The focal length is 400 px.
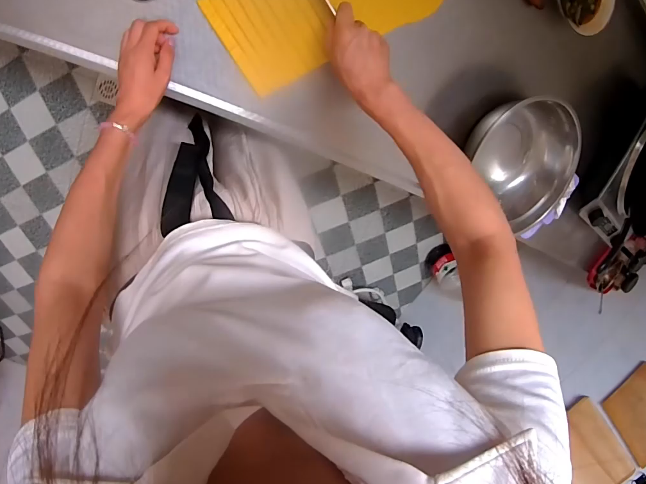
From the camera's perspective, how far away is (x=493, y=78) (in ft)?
1.967

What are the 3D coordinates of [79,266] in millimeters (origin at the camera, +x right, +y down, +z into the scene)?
(-215, 29, 303)

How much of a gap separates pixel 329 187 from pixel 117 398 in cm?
136.8

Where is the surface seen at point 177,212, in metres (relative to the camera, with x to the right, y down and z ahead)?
(-0.155, -0.029, 0.402)

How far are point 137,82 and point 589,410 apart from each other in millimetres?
1530

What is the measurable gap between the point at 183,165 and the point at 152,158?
86mm

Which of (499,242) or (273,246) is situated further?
(273,246)

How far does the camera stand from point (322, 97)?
19.83 inches

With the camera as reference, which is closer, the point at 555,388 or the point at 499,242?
the point at 555,388

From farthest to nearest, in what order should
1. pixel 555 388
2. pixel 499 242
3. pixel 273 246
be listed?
pixel 273 246
pixel 499 242
pixel 555 388

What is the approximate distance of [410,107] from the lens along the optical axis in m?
0.392

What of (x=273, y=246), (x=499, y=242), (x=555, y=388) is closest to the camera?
(x=555, y=388)

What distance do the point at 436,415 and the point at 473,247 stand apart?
186 mm

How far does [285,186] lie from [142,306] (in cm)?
27.4

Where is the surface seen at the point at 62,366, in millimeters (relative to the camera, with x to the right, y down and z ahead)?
(-206, 110, 260)

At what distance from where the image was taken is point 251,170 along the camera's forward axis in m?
0.535

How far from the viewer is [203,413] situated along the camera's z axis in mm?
207

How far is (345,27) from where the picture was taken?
1.316ft

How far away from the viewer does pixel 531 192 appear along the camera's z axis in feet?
2.262

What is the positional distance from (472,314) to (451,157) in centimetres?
15.5

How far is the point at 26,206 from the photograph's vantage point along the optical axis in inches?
47.77

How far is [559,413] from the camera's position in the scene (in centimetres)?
21.9
